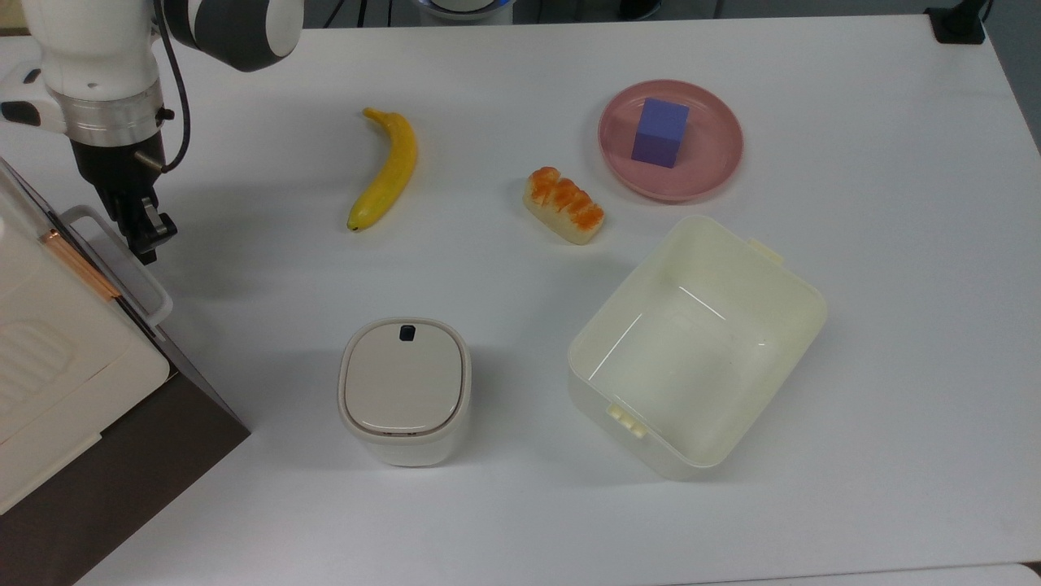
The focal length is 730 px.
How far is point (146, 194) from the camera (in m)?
0.677
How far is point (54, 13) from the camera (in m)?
0.526
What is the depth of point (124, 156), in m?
0.635
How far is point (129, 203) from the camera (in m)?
0.682
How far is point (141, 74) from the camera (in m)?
0.595
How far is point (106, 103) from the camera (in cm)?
58.6
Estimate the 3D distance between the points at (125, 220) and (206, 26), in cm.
22.5
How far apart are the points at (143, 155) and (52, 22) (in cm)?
13.9
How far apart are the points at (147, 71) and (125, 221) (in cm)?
17.2
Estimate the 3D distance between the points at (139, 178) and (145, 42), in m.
0.131
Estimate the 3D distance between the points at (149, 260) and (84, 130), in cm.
19.3
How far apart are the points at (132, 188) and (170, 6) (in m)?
0.170
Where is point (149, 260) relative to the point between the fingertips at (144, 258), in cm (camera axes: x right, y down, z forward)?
1.1, 0.2, -1.2
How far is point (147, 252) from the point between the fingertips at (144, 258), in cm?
2.6
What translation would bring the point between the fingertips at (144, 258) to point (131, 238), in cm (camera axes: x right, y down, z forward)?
1.1, -1.8, -4.6
